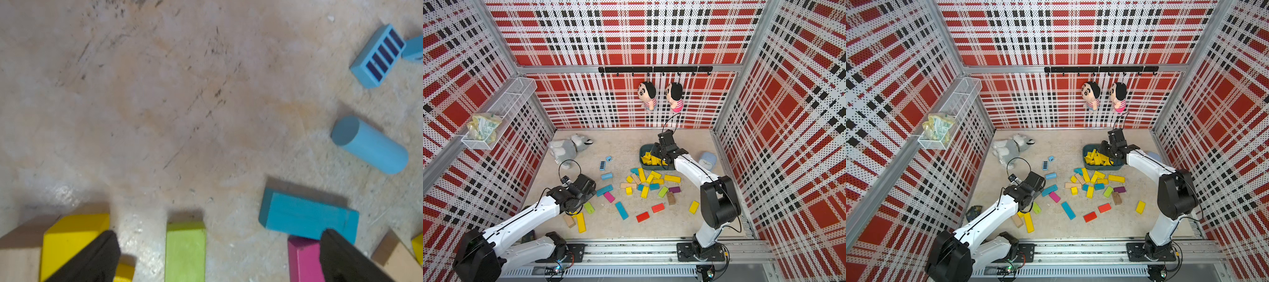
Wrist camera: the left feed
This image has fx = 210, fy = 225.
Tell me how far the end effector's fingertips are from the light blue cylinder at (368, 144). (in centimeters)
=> About 15.7 cm from the light blue cylinder at (368, 144).
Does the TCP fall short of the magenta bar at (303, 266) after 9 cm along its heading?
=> no
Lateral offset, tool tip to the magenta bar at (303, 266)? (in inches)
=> 2.8 in to the right, more or less.
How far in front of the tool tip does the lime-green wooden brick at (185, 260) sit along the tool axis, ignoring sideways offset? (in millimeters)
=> It's 32 mm.
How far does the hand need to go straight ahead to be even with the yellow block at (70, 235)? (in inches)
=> 0.8 in from the fingertips.
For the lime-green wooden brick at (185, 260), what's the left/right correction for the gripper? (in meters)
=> Maybe 0.023 m to the left.
